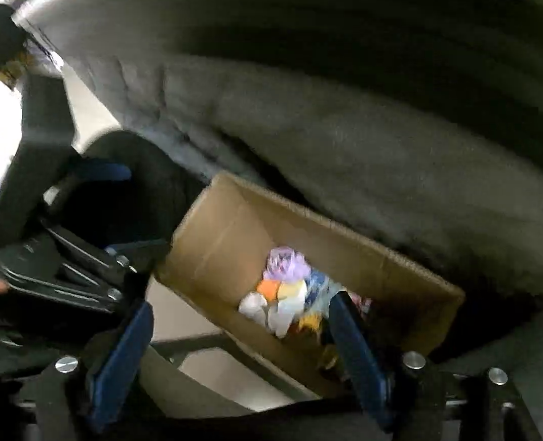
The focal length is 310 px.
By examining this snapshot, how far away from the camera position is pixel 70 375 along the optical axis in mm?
59

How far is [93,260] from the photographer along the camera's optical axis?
0.161 metres

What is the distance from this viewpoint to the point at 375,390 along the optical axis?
7.2 centimetres

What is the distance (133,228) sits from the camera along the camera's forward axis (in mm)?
315

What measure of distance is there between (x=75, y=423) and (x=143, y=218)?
0.306 metres

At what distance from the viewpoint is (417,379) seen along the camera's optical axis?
0.219ft

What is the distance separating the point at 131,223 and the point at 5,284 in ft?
0.700

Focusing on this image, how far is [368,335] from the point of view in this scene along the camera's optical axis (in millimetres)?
88

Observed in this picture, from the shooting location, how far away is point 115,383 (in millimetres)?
71

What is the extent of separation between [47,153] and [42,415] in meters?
0.094

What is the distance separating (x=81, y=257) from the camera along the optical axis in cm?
15.4

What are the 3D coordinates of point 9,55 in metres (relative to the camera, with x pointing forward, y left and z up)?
(1.705, 2.211, 1.461)

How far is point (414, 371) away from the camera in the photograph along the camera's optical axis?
0.230 feet

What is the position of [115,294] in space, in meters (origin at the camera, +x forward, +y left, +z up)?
(0.159, 0.088, -0.043)

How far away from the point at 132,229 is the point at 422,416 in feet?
1.050

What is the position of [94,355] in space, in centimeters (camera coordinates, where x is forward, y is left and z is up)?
(7.3, 4.9, -3.9)
